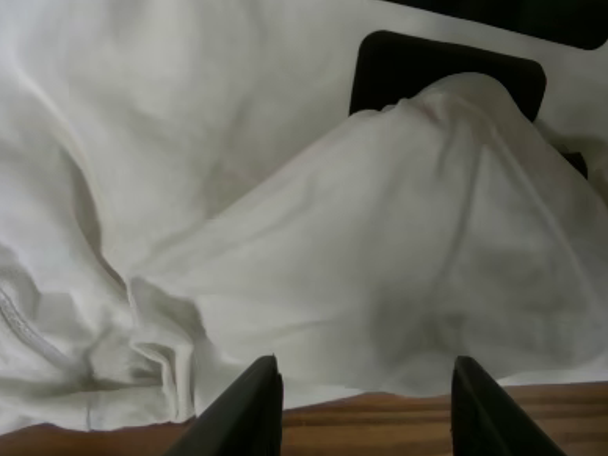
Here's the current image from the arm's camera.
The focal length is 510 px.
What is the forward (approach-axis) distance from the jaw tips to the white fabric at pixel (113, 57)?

7cm

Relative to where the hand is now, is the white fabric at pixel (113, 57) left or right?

Left

